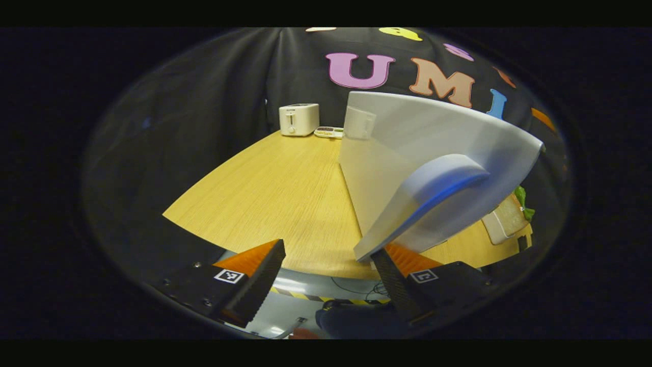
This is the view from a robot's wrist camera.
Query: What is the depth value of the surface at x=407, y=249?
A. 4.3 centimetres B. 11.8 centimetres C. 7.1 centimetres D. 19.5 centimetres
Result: B
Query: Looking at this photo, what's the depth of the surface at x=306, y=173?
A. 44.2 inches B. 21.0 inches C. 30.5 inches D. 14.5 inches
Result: D
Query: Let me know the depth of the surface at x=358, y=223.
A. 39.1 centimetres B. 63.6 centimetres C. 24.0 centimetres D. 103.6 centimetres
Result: C
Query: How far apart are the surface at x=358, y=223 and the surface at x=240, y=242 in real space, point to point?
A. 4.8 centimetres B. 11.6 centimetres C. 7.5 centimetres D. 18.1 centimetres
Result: D
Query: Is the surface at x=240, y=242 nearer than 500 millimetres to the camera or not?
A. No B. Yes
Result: B
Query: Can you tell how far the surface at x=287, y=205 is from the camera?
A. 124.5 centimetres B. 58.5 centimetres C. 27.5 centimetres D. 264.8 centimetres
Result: C
